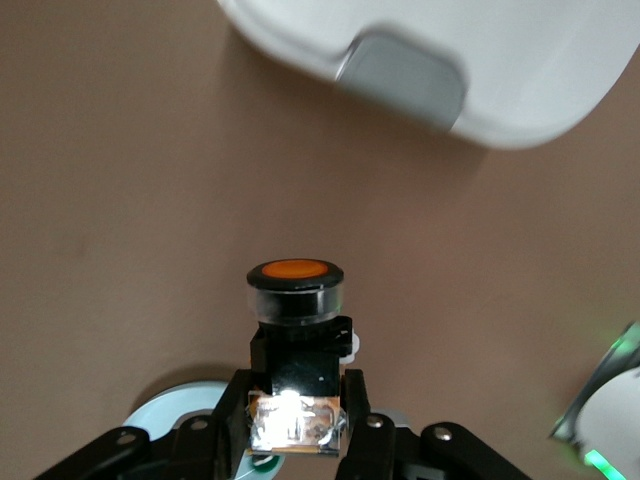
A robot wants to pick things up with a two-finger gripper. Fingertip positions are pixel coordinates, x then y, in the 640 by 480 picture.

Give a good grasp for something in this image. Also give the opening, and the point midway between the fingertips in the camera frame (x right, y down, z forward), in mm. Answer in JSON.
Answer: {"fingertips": [[157, 378], [174, 405]], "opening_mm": 40, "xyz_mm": [-169, 159, 416]}

